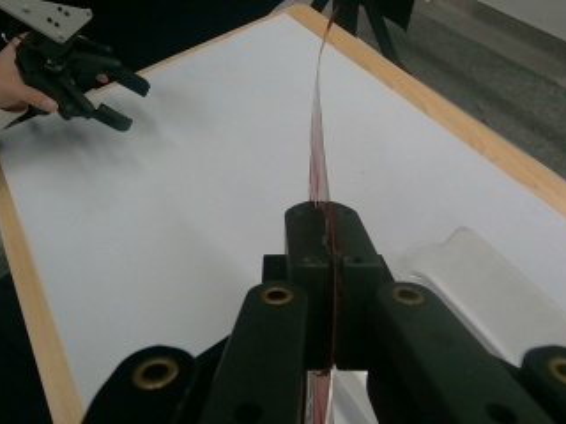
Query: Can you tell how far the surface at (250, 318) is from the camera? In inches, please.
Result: Estimated at 2.6 in.
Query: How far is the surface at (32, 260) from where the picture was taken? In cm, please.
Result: Maybe 43.1 cm.
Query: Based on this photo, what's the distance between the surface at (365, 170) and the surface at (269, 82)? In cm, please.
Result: Just about 20.9 cm.
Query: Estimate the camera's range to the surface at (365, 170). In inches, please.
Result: Its depth is about 18.3 in.
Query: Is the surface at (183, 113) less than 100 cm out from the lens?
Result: yes
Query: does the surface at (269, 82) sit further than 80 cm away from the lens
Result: no
